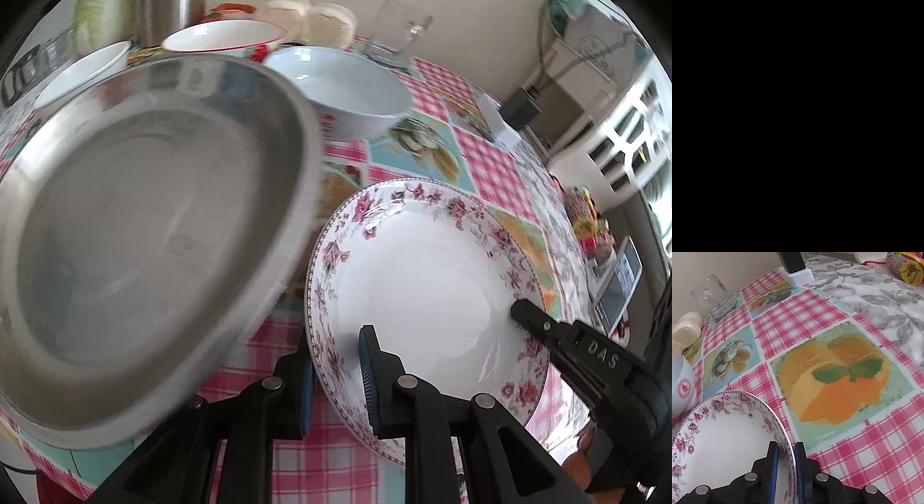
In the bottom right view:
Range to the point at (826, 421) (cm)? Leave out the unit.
13.0
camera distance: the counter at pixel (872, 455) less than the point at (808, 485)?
nope
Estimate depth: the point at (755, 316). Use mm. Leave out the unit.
279
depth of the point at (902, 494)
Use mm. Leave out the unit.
73
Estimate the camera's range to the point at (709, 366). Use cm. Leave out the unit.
25.3
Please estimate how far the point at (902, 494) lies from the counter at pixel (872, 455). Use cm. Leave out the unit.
4.2
